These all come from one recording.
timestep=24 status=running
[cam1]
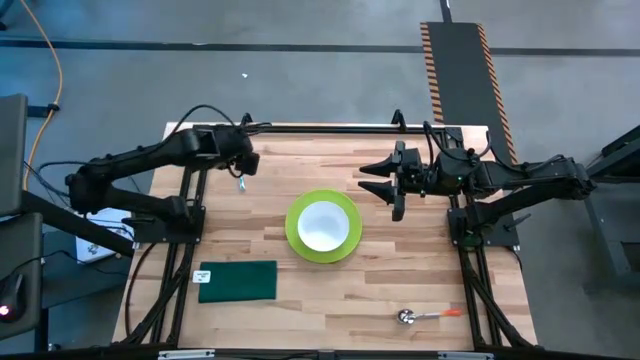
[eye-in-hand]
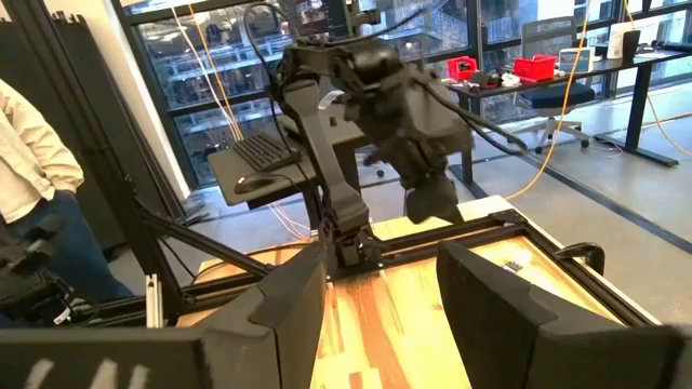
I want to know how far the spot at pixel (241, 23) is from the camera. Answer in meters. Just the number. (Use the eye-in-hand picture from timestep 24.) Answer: 3.33
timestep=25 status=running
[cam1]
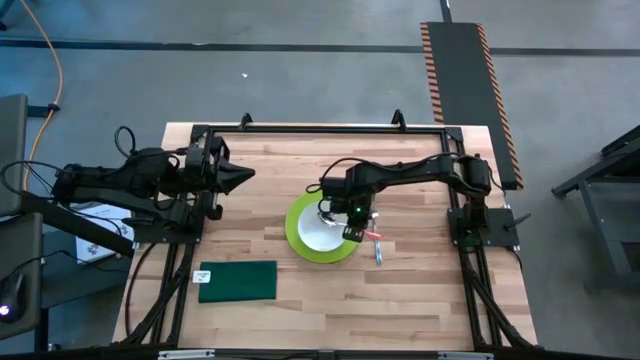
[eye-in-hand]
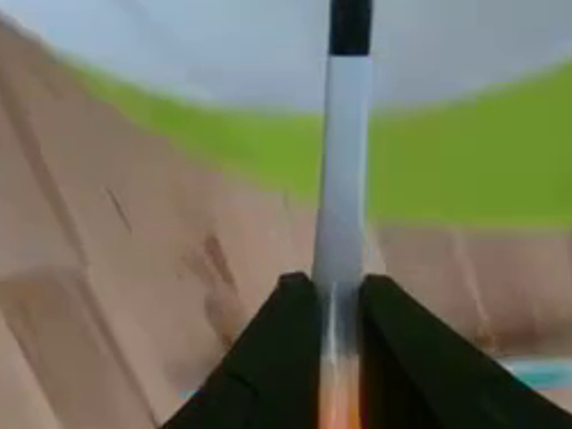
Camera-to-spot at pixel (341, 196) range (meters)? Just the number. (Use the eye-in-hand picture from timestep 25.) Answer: 0.10
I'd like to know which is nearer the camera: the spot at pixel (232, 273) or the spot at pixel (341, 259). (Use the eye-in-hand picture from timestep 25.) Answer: spot at pixel (341, 259)
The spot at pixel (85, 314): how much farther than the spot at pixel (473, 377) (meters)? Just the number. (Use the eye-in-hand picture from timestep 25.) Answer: 0.15
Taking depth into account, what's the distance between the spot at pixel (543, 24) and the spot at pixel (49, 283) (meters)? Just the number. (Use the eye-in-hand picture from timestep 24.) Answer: 4.11
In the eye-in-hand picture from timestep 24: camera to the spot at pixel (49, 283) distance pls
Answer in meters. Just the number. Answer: 0.65
